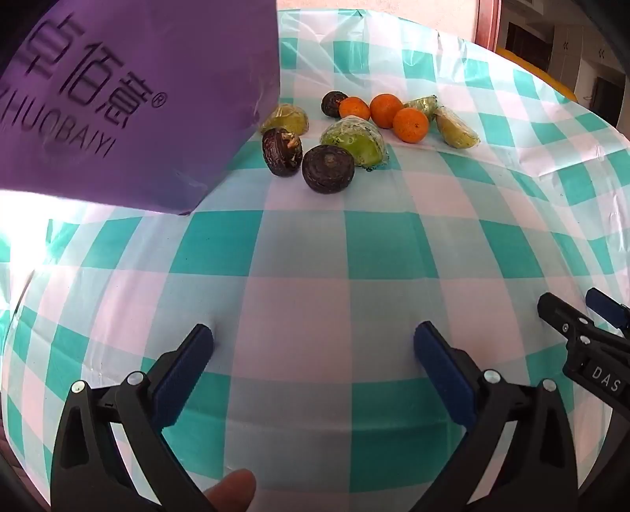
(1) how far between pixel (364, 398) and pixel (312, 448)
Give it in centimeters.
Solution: 3.3
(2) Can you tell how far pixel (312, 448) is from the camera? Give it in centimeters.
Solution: 8.3
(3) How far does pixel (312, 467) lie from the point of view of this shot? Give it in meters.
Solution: 0.076
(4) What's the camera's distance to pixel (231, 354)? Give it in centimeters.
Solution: 10.9
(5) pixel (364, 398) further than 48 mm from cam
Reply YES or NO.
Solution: YES
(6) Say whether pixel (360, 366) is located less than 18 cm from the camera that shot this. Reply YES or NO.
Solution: YES
